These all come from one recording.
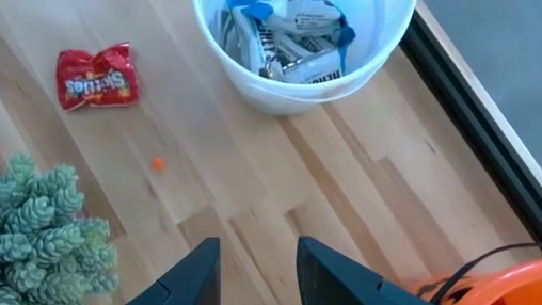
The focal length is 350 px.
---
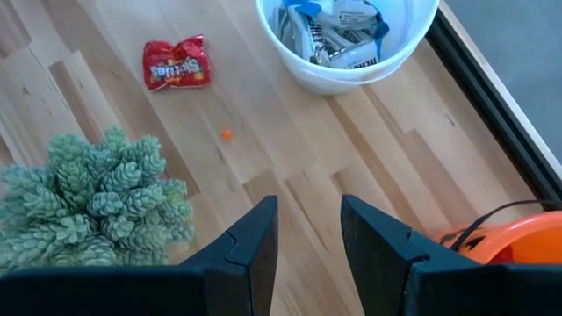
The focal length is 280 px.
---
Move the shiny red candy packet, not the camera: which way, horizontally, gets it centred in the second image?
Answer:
right
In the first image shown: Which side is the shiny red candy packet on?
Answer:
left
